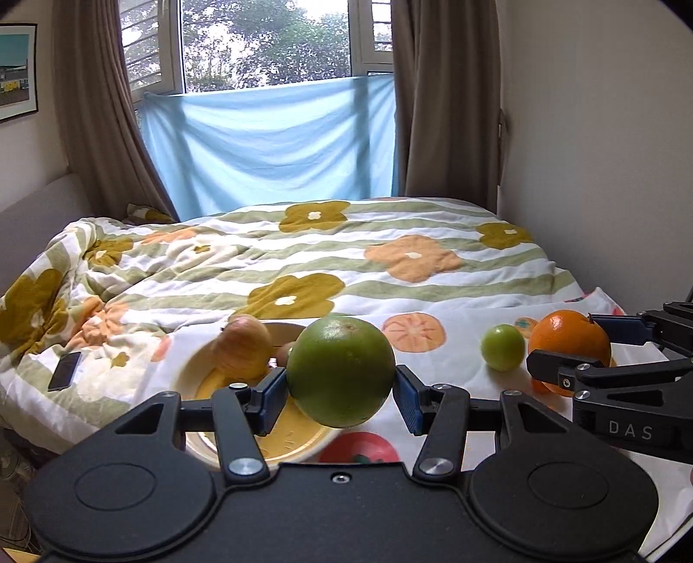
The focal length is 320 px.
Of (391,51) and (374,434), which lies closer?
(374,434)

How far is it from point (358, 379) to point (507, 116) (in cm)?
156.4

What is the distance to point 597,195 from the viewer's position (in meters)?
0.775

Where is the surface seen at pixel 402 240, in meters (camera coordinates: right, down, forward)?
(0.200, -0.196, 1.030)

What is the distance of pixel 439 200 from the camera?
1.338 metres

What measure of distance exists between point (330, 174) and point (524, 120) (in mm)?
984

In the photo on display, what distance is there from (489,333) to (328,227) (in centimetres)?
87.4

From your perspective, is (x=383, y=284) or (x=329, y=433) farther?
(x=383, y=284)

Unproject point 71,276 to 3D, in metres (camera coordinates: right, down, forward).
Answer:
(-0.854, -0.075, 0.754)

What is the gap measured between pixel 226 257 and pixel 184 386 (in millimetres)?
763

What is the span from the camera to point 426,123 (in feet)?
4.160

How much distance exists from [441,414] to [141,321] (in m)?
0.883

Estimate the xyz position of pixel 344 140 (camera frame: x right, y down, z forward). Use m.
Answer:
(0.015, -0.791, 1.467)

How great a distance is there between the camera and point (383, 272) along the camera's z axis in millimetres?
873

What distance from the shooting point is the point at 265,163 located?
1.482m

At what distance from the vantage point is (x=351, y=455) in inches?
10.79

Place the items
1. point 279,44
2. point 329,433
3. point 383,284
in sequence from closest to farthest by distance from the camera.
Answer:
point 329,433
point 383,284
point 279,44

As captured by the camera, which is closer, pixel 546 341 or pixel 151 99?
pixel 546 341

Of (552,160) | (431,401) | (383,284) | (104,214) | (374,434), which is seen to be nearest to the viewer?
(431,401)

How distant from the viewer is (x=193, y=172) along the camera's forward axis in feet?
4.760

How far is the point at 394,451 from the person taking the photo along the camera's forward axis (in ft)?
0.904

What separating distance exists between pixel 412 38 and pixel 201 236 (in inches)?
48.46

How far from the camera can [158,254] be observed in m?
1.009
